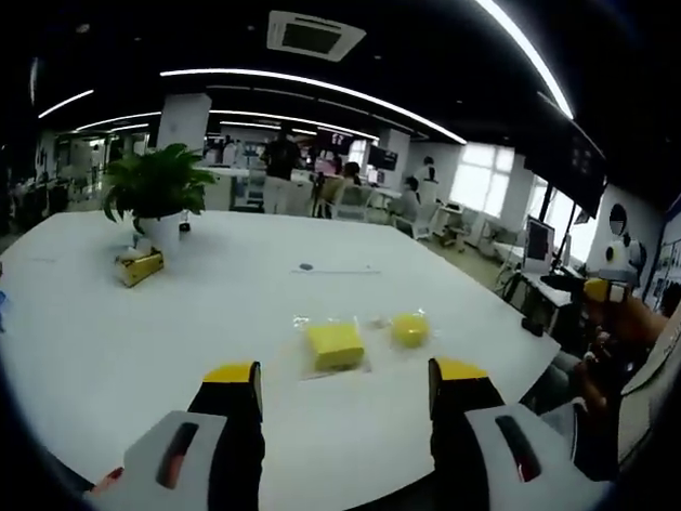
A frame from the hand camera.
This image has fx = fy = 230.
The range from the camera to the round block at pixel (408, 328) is 43.1 cm.
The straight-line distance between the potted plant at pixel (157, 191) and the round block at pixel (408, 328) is 67.3 cm.
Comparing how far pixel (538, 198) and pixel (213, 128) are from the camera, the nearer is pixel (538, 198).
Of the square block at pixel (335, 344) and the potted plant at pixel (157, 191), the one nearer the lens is the square block.
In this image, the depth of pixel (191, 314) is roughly 37.3 cm.
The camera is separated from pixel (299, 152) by 279.7 cm.
